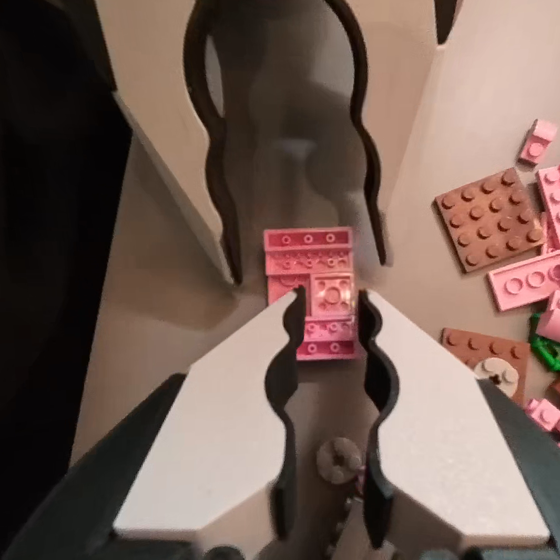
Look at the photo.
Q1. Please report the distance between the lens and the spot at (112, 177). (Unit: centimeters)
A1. ~18.8 cm

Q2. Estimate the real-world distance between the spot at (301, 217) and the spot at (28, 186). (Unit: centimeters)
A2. ~9.3 cm

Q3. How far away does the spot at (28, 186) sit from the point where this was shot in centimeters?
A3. ~16.0 cm

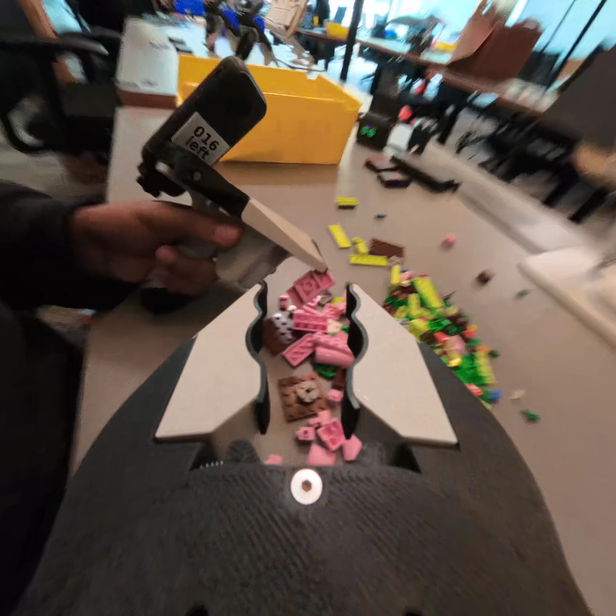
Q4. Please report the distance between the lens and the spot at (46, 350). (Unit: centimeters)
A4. ~18.5 cm

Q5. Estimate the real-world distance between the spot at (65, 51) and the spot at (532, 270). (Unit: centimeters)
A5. ~119.5 cm

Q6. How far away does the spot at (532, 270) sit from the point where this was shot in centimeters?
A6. ~36.8 cm

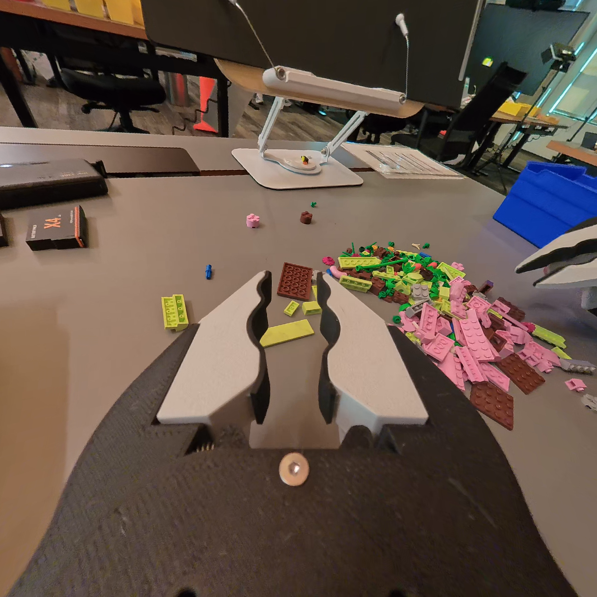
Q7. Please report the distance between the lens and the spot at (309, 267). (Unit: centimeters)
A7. ~28.7 cm

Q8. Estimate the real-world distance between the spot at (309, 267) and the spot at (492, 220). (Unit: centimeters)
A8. ~44.4 cm

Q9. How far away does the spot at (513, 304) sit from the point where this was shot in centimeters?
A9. ~31.3 cm

